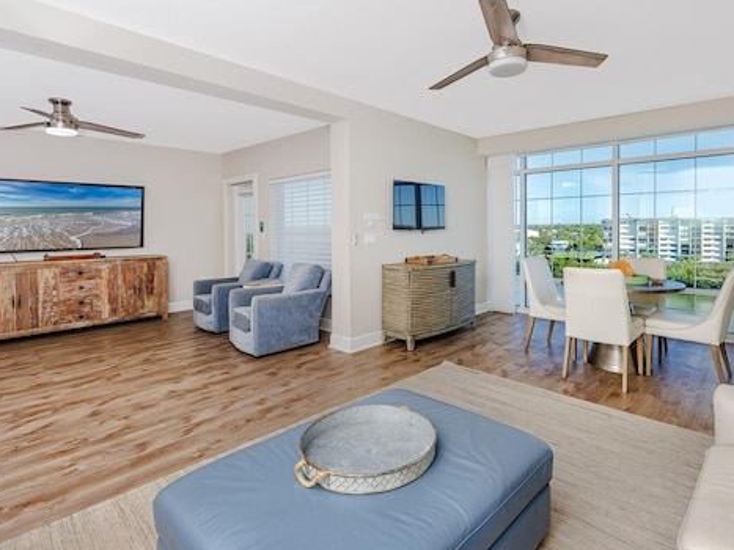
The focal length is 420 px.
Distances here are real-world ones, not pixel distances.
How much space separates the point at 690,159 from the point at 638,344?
2.52 metres

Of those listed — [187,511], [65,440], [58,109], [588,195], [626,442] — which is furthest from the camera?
[588,195]

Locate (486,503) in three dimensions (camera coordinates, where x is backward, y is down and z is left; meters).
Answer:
(-1.27, 0.70, -0.37)

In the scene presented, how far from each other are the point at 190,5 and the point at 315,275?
112 inches

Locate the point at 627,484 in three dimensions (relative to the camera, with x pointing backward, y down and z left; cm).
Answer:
(-194, 104, -129)

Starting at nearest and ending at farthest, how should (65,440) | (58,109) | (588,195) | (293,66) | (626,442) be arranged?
(626,442) → (65,440) → (293,66) → (58,109) → (588,195)

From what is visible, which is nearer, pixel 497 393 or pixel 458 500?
pixel 458 500

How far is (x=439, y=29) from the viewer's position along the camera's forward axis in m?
2.70

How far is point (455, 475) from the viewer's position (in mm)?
1371

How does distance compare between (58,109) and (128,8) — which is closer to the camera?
(128,8)

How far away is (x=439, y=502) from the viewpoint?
125 centimetres

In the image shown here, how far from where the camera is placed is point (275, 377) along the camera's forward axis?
374cm

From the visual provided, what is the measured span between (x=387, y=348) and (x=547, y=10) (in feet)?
10.9

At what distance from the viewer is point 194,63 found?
3.20m

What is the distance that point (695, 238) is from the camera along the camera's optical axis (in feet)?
14.4

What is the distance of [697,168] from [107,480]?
19.3ft

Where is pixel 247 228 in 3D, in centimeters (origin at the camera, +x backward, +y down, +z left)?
(-731, -77, 191)

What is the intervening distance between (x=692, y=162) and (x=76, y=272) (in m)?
7.46

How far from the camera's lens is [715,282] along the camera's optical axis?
4.29m

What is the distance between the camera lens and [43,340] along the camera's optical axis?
5.44 meters

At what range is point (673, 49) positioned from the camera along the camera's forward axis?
2.82 meters

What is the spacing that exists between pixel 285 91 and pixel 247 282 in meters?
2.68

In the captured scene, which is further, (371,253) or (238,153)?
(238,153)
